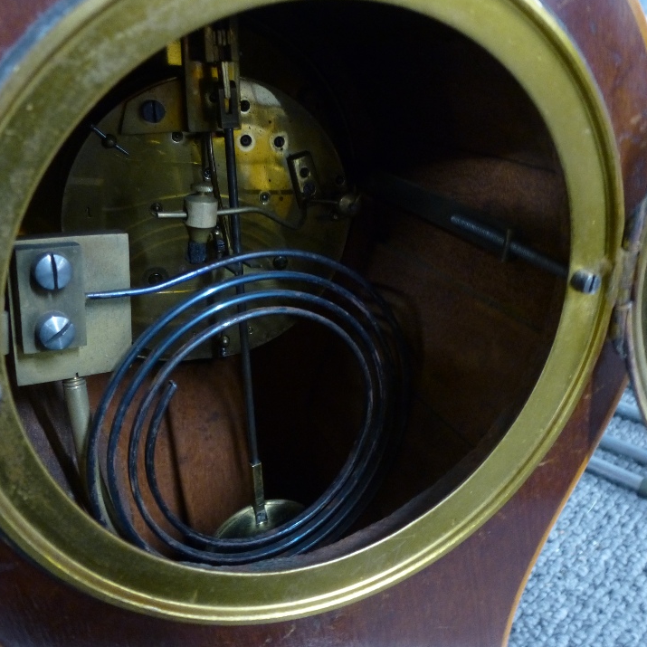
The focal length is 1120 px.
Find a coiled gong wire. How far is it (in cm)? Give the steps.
Location: (199, 330)
Endpoints: (90, 507), (386, 303)
Span in pixels = √((386 - 90)² + (507 - 303)²) = 359 px
True span ≈ 9.2 cm
Distance from the camera = focal length × true span / span in pixels = 1120 × 9.2 / 359 = 28.7 cm
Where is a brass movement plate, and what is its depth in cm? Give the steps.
Location: (176, 176)
Endpoints: (64, 195), (347, 189)
Span in pixels = √((347 - 64)² + (195 - 189)²) = 283 px
True span ≈ 7.3 cm
Distance from the camera = focal length × true span / span in pixels = 1120 × 7.3 / 283 = 28.9 cm
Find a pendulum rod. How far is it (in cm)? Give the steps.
Location: (241, 327)
Endpoints: (223, 66), (259, 522)
Span in pixels = √((259 - 223)² + (522 - 66)²) = 457 px
True span ≈ 11.9 cm
Distance from the camera = focal length × true span / span in pixels = 1120 × 11.9 / 457 = 29.2 cm
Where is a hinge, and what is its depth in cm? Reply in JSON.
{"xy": [627, 275], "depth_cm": 24.4}
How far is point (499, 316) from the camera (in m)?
0.284
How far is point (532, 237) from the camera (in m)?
0.269
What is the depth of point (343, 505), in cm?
29.8
